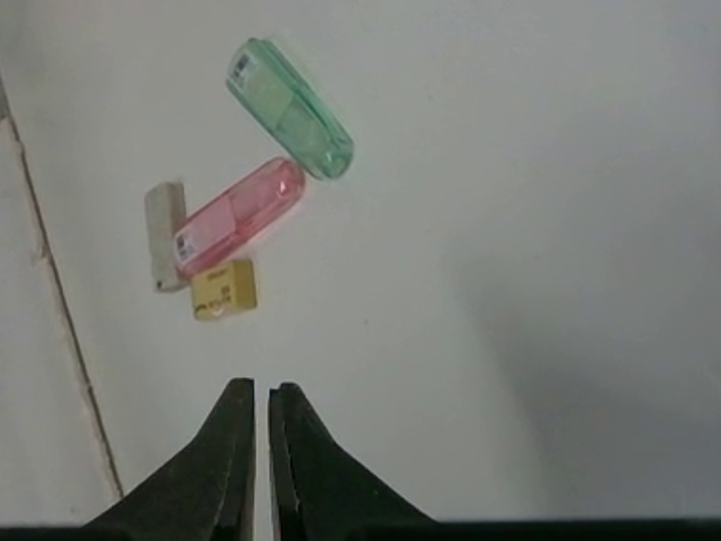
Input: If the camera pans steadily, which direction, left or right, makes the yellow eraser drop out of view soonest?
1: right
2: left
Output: 1
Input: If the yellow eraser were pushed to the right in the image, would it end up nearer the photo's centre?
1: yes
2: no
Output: 1
